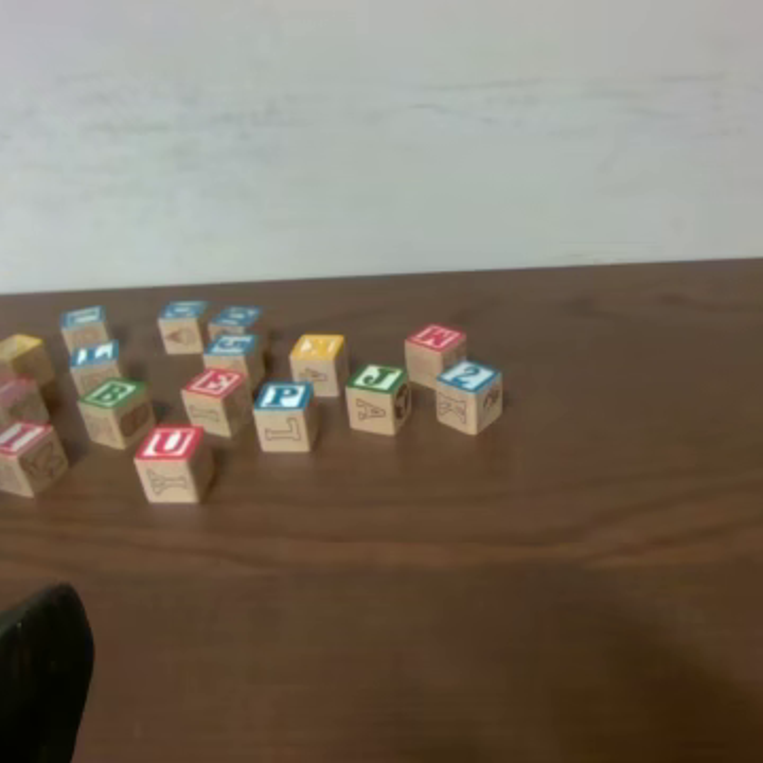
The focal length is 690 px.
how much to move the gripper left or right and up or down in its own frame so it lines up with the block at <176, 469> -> left: 128 millimeters, down: 122 millimeters
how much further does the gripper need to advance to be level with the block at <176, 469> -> roughly 236 millimeters
